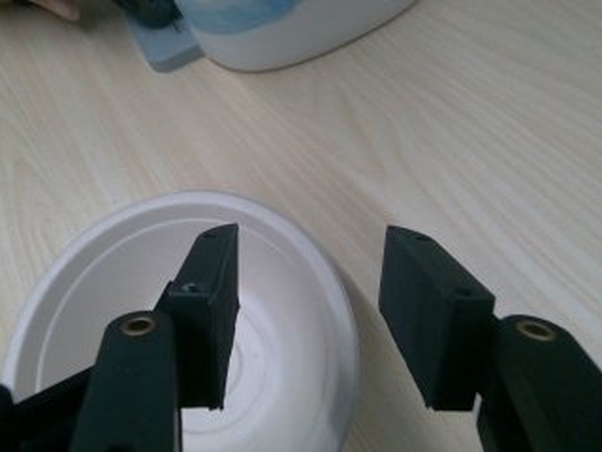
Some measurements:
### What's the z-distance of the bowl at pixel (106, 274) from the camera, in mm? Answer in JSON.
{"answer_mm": 172}

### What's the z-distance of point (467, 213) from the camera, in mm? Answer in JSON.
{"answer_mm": 210}

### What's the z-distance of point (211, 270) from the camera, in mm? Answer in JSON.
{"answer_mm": 82}

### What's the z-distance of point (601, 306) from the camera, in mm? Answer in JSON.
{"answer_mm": 189}

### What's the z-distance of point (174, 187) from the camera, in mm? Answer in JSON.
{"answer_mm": 226}

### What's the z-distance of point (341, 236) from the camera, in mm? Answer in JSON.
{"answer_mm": 208}

